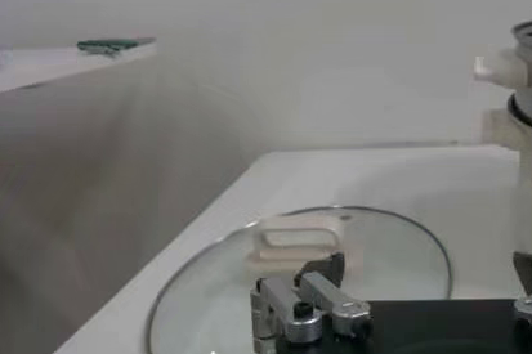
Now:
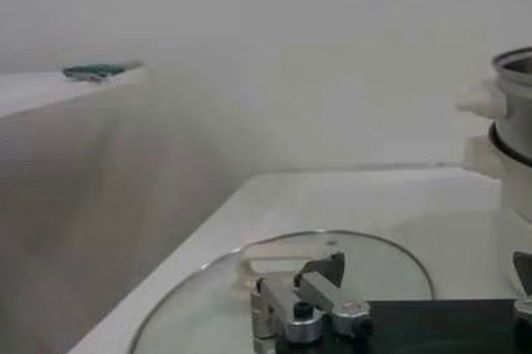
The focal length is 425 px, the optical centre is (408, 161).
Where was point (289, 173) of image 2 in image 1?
[302, 150]
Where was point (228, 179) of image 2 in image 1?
[242, 157]
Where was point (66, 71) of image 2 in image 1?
[79, 44]
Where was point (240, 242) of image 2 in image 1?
[254, 217]
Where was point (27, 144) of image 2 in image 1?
[45, 122]
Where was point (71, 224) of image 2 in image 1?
[89, 201]
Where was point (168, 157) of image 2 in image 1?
[182, 135]
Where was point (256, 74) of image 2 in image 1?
[269, 50]
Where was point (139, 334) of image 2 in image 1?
[157, 303]
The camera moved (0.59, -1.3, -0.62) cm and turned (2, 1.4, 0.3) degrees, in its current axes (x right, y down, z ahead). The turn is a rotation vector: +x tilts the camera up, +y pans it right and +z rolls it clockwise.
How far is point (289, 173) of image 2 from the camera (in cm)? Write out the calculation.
Match in image 1: (302, 150)
Lens distortion: small
With the camera's turn undone = (302, 150) rotated by (-2, -1.4, -0.3) degrees = (291, 165)
Parallax in y = 165 − 173 = -8 px, too small to triangulate
Depth ≈ 76.3 cm
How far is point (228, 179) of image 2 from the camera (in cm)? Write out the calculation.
Match in image 1: (242, 157)
Lens distortion: small
With the camera's turn undone = (242, 157) rotated by (-2, -1.4, -0.3) degrees = (230, 173)
Parallax in y = 173 − 179 = -6 px, too small to triangulate
Depth ≈ 77.9 cm
